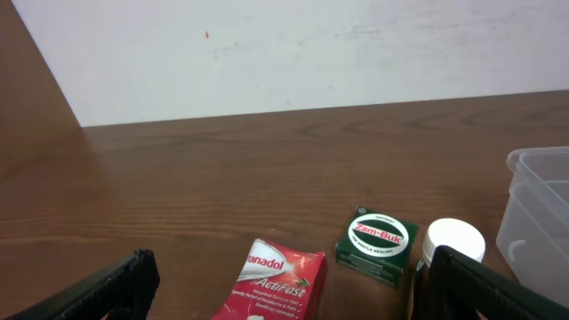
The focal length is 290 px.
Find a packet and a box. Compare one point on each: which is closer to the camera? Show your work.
Packet: pixel (280, 284), depth ~ 23.2 cm
Box: pixel (378, 242), depth ~ 26.9 cm
Comparison: 23.2 < 26.9
Answer: packet
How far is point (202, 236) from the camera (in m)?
0.335
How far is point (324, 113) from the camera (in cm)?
59.1
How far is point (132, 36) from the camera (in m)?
0.575
